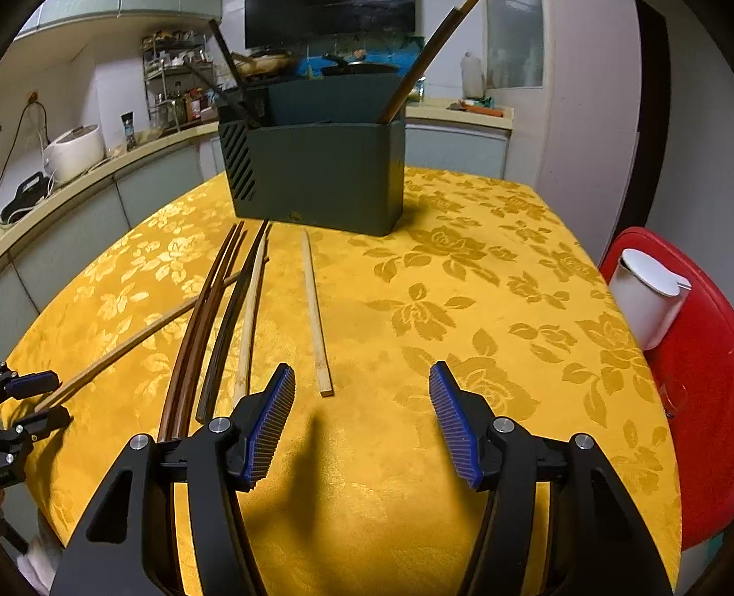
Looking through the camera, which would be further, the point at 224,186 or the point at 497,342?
the point at 224,186

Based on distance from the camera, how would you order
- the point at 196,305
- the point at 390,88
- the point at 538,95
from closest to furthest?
the point at 196,305 → the point at 390,88 → the point at 538,95

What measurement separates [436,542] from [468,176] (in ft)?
1.741

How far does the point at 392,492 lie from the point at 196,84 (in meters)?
1.846

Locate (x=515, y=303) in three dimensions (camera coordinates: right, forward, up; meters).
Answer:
(0.118, 0.209, -0.004)

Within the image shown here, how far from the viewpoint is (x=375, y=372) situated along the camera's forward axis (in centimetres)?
16.4

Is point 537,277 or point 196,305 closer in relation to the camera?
point 196,305

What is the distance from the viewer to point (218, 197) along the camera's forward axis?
41.7cm

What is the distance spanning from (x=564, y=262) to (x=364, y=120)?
256 millimetres

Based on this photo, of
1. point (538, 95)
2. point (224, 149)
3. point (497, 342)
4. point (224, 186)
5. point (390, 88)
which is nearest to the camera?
point (497, 342)

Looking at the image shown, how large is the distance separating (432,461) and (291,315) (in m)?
0.134

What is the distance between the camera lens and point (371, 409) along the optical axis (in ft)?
0.475

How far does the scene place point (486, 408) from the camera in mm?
85

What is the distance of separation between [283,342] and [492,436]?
143 millimetres

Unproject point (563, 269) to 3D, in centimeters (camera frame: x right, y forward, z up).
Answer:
(20.2, 24.8, 3.0)

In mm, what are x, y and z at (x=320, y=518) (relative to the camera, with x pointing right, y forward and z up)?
(-20, 99, -97)

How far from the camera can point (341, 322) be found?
0.643 feet

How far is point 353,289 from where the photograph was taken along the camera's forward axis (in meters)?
0.224

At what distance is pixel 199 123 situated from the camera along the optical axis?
3.529 feet

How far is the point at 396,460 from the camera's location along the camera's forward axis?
123mm

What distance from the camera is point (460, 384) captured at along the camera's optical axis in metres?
0.155

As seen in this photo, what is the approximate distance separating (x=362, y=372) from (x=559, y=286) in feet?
0.652

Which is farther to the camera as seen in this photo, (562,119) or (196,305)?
(562,119)
